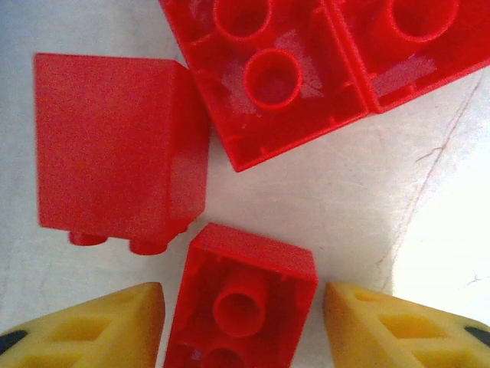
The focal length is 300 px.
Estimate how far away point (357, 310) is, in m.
0.070
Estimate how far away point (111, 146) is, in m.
0.062
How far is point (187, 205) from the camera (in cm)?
7.7
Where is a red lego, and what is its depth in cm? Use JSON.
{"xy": [249, 285], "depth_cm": 7.0}
